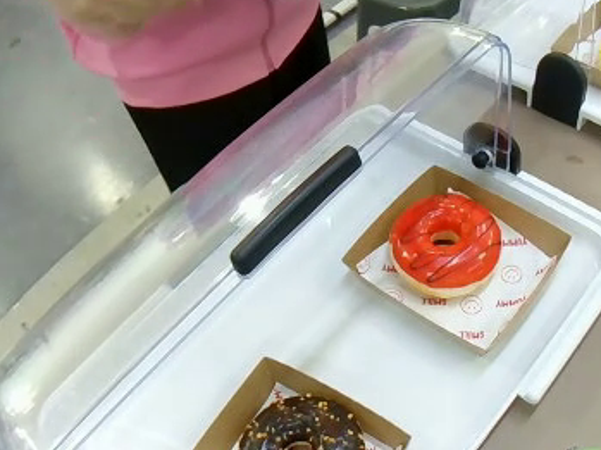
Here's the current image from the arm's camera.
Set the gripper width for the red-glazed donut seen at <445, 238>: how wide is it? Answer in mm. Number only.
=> 88
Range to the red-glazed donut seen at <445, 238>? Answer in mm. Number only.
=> 513
